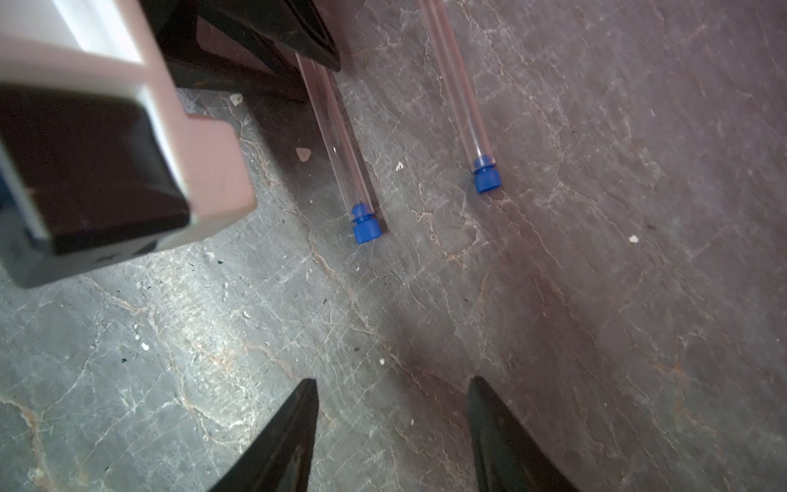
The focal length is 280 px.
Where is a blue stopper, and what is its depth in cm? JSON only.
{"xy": [487, 176], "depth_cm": 17.9}
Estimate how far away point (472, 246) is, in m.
0.185
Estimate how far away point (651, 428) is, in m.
0.195
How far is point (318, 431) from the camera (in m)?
0.157
